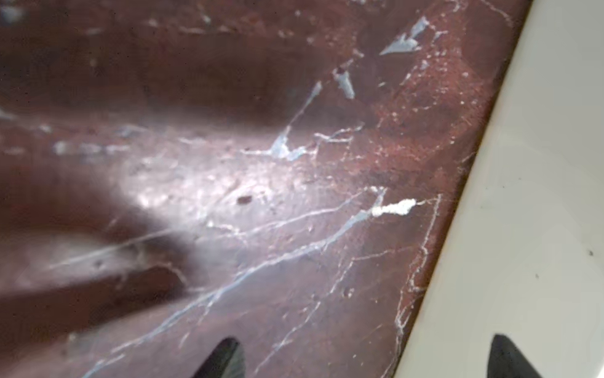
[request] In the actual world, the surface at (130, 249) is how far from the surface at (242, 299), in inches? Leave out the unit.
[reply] 1.4
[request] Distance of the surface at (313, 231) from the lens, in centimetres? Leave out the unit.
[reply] 12.5
